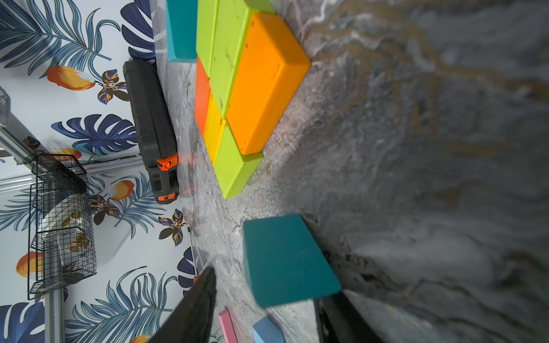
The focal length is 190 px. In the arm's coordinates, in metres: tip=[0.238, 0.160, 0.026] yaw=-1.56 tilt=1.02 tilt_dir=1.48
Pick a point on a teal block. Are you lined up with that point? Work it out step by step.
Teal block: pixel (285, 261)
Where the gripper would land, going straight down: (304, 256)
Gap right in the picture ≈ 0.015 m (measured in the arm's xy plane; from this camera angle, the point appears left of the landing spot)
Gap up in the picture ≈ 0.024 m (measured in the arm's xy plane; from this camera angle, the point appears below the landing spot)
Picture right, in the arm's axes = (cos(yaw), sin(yaw)) = (cos(-1.56), sin(-1.56)) = (0.011, -1.000)
Picture up, in the arm's axes = (-sin(yaw), cos(yaw)) = (1.000, 0.011)
Move = gap right × picture right + gap up × picture up = 0.015 × (0.011, -1.000) + 0.024 × (1.000, 0.011) = (0.024, -0.015) m
Goal = tip + move = (0.238, 0.160) + (0.024, -0.015) = (0.262, 0.145) m
Length of the move = √(0.024² + (-0.015)²) = 0.028 m
Lined up (within 0.02 m)? 0.028 ≥ 0.02, so no
